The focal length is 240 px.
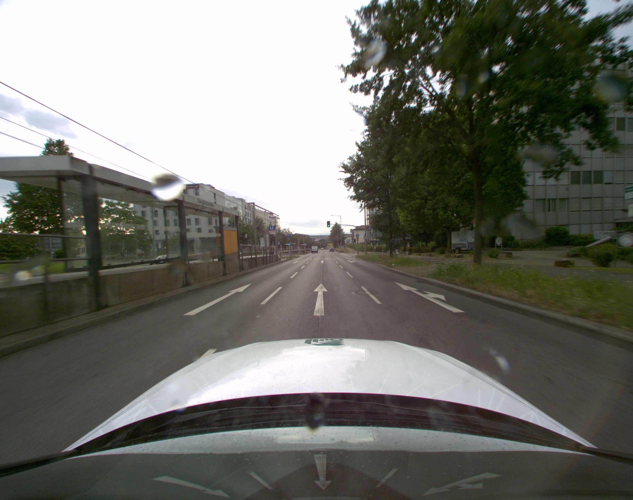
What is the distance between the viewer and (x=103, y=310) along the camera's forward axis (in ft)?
18.2

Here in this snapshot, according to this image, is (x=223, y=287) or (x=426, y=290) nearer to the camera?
(x=426, y=290)

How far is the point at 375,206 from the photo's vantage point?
22.1 metres

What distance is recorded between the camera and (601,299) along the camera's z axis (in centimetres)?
499

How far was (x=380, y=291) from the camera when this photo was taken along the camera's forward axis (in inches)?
320

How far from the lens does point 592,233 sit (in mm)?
26656

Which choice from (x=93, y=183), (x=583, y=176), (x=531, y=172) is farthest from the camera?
(x=583, y=176)

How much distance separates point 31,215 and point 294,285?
30.1 metres

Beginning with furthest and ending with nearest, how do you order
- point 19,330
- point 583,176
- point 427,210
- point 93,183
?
point 583,176 > point 427,210 > point 93,183 > point 19,330

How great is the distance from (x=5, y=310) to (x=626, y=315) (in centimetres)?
1060

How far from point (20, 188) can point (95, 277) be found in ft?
95.1

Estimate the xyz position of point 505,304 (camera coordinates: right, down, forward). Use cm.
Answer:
(467, 140, 599)

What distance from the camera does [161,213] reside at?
6919 cm

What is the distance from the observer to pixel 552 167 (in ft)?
23.3

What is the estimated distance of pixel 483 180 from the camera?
9582 millimetres

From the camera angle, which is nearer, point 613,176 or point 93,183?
point 93,183

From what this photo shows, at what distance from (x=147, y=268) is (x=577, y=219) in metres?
44.5

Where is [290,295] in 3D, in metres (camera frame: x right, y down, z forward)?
(-1.00, 1.50, 7.78)

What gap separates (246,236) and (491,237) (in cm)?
5546

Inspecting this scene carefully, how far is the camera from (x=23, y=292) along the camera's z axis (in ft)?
14.0

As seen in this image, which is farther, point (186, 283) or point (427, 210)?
point (427, 210)

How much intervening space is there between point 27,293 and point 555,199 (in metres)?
44.0

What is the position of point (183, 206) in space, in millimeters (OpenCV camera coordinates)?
(-5339, -1619, 9183)
